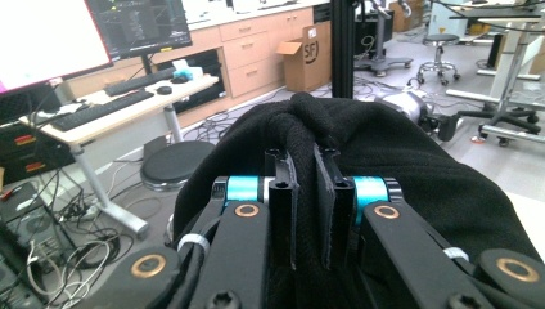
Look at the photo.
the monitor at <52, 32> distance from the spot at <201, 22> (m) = 1.44
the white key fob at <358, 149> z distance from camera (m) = white key fob not visible
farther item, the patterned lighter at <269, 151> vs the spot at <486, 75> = no patterned lighter visible
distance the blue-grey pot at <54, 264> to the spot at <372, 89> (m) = blue-grey pot not found
